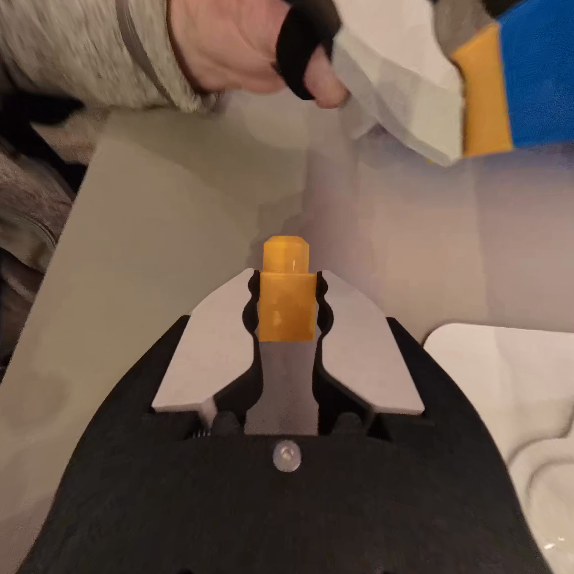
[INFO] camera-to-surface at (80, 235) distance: 20.4 centimeters
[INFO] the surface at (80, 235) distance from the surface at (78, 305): 6.2 centimeters
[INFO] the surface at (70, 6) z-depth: 18.0 centimeters
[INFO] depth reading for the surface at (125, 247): 20.2 centimeters
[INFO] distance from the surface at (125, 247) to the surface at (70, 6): 18.0 centimeters
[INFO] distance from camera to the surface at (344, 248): 20.3 centimeters
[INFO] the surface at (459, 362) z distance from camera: 17.5 centimeters
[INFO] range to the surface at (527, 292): 19.3 centimeters
